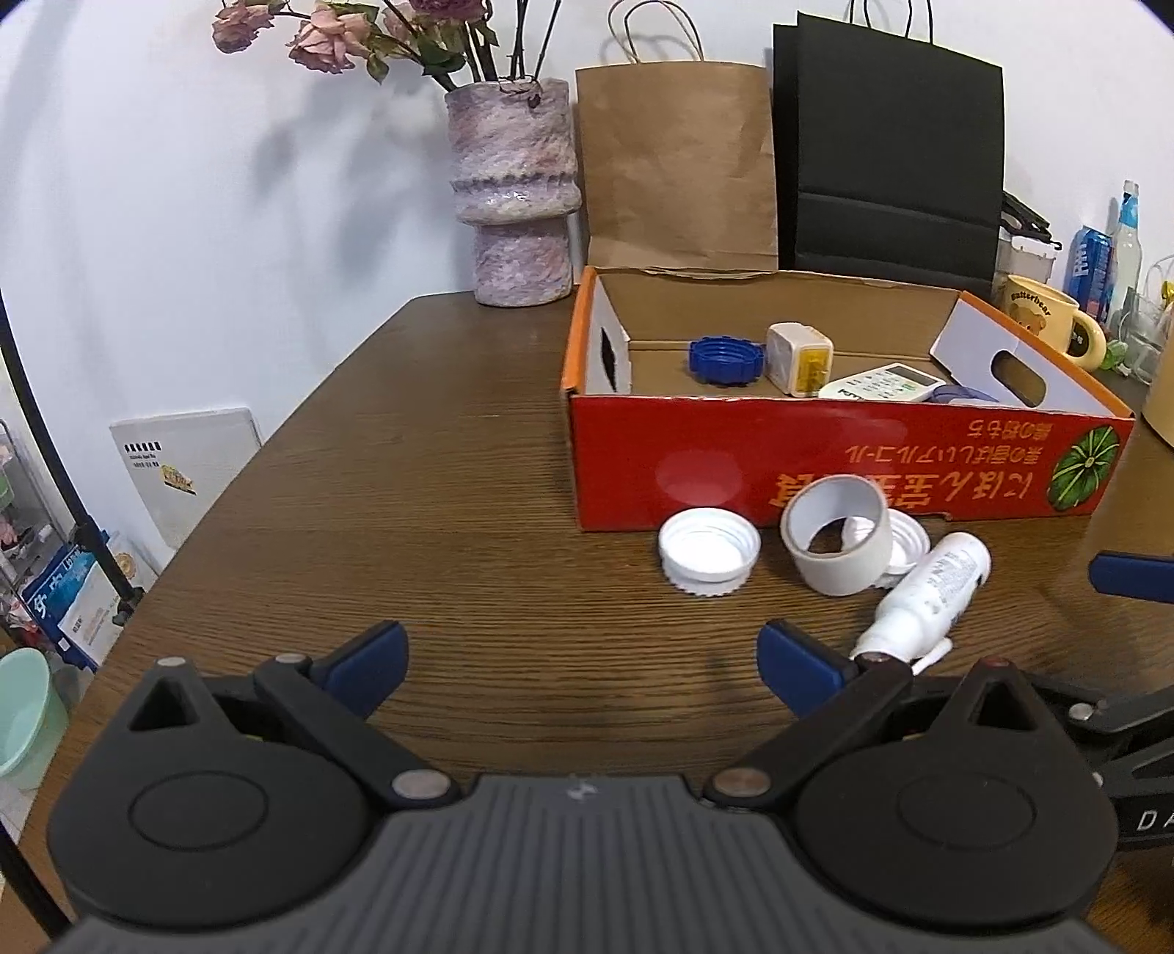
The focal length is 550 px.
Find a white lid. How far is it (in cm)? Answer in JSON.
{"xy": [708, 551], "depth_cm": 21.2}
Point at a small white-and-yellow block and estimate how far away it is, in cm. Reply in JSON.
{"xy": [799, 358], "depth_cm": 33.0}
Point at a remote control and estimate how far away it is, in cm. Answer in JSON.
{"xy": [885, 382], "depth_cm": 32.1}
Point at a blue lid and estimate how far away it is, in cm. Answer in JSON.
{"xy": [726, 360], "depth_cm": 35.1}
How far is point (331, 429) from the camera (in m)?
0.35
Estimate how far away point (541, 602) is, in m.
0.22
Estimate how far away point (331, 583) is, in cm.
22.9
